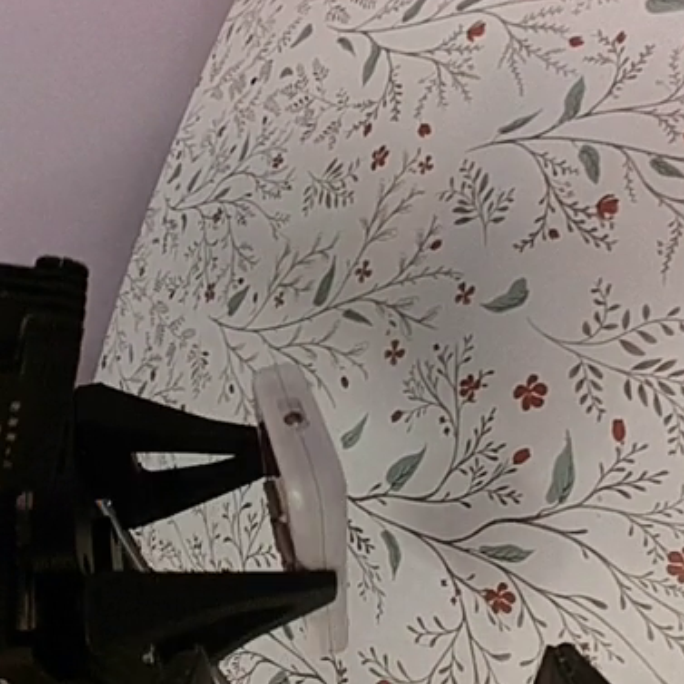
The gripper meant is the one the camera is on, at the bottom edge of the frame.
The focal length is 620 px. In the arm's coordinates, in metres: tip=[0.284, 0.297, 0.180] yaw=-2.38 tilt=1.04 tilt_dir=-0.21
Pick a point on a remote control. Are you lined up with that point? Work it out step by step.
Remote control: at (303, 492)
Going straight down, the gripper lands at: (675, 603)
Error right in the image ≈ -0.057 m
Error up in the image ≈ 0.042 m
Image right, in the arm's axes = (cos(yaw), sin(yaw)) = (cos(-2.38), sin(-2.38)) = (-0.724, -0.690)
Image up, in the arm's axes = (-sin(yaw), cos(yaw)) = (0.690, -0.724)
Move = error right · image right + error up · image up = -0.057 · (-0.724, -0.690) + 0.042 · (0.690, -0.724) = (0.070, 0.009) m
Target = tip + move = (0.284, 0.297) + (0.070, 0.009) = (0.354, 0.306) m
Length of the move = √(0.070² + 0.009²) = 0.071 m
Lined up (within 0.02 m)? 0.071 ≥ 0.02, so no
